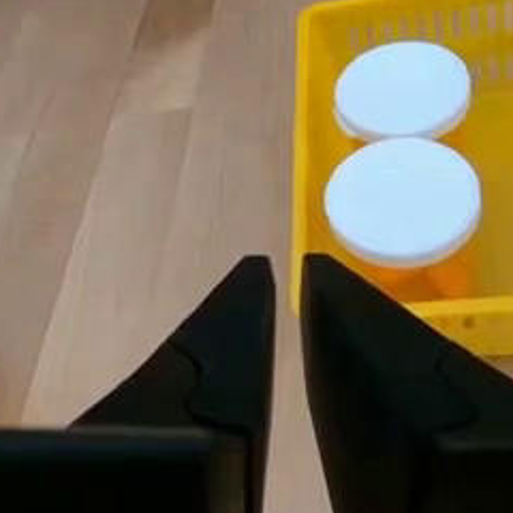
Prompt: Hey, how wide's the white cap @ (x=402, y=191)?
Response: 1.7in

